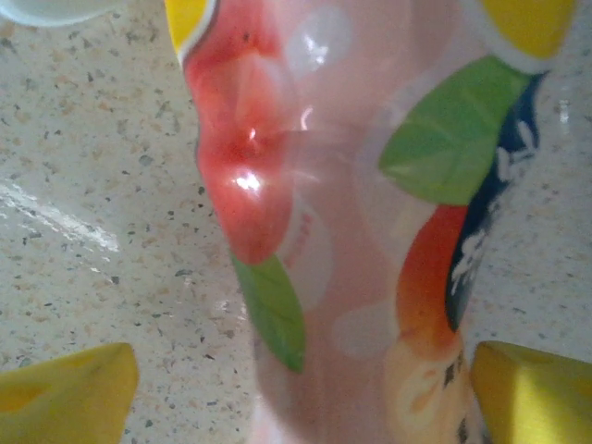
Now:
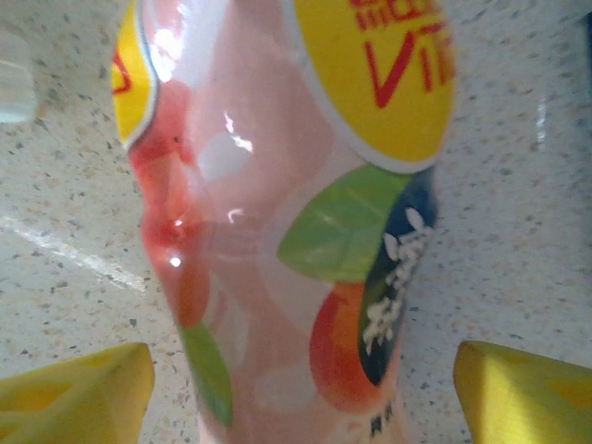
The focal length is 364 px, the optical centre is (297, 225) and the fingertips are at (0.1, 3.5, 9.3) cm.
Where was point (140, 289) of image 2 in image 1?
[123, 244]
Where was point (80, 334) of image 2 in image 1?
[56, 291]
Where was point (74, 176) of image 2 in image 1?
[49, 110]
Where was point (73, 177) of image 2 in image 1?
[48, 111]
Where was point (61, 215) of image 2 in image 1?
[34, 156]
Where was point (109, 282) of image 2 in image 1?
[89, 235]
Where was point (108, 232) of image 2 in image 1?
[88, 178]
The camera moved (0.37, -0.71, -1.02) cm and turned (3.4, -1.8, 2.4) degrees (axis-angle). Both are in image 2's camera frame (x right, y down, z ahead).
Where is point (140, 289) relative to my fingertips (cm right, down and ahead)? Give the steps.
Same point in image 1: (123, 244)
Lens distortion: small
Corrected for the turn = (123, 244) rotated by (-3.4, 1.8, -2.4) degrees = (137, 272)
Disparity in y = 272 - 289 = -17 px
Pixels from centre = 272 - 225 = 47 px
Depth = (focal length * move down - pixels from centre * move ahead) / disparity = (364 * (-0.71) - 47 * (-1.02)) / (-17) = (-258.44 - (-47.94)) / (-17) = -210.5 / (-17) = 12.4 cm
Right of the camera = (x - centre x) * depth / focal length = (140 - 297) * 12.4 / 364 = -5.3 cm
Down from the camera = (y - centre y) * depth / focal length = (289 - 225) * 12.4 / 364 = 2.2 cm
Offset = (right, down, depth) - fingertips = (-5.3, 2.2, 12.4) - (0.1, 3.5, 9.3) = (-5.4, -1.3, 3.1) cm
Would the fingertips close on that exact spot? no
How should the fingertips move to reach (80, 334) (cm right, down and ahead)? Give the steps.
Same point in image 1: (56, 291)
Lens distortion: small
Corrected for the turn = (56, 291) rotated by (-3.4, 1.8, -2.4) degrees = (72, 322)
Disparity in y = 322 - 334 = -12 px
Pixels from centre = 322 - 225 = 97 px
Depth = (focal length * move down - pixels from centre * move ahead) / disparity = (364 * (-0.71) - 97 * (-1.02)) / (-12) = (-258.44 - (-98.94)) / (-12) = -159.5 / (-12) = 13.3 cm
Right of the camera = (x - centre x) * depth / focal length = (80 - 297) * 13.3 / 364 = -7.9 cm
Down from the camera = (y - centre y) * depth / focal length = (334 - 225) * 13.3 / 364 = 4.0 cm
Offset = (right, down, depth) - fingertips = (-7.9, 4.0, 13.3) - (0.1, 3.5, 9.3) = (-8.0, 0.5, 4.0) cm
Would the fingertips close on that exact spot? no
